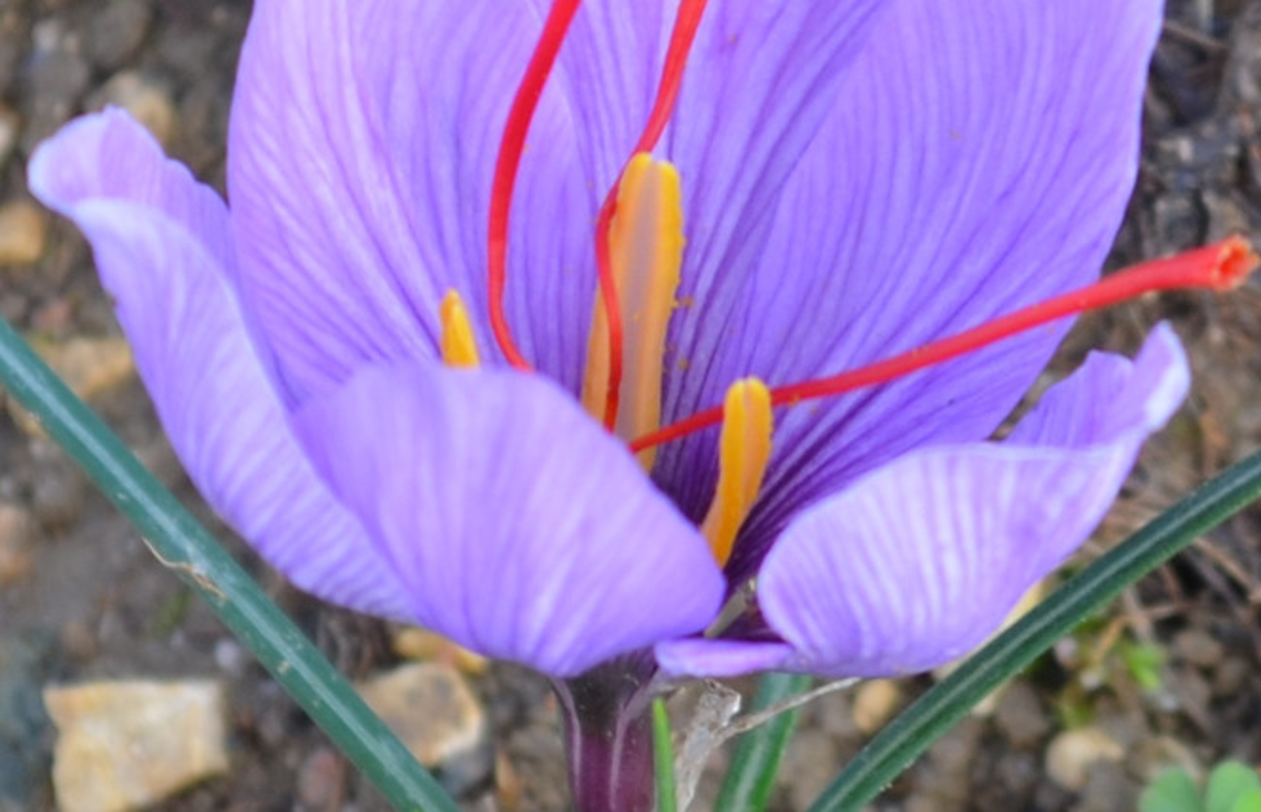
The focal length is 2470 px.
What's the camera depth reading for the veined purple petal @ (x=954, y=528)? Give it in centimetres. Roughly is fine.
11
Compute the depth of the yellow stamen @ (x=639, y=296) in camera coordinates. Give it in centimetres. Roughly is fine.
14
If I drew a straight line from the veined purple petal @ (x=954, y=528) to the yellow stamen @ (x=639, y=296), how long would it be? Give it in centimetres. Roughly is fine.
3
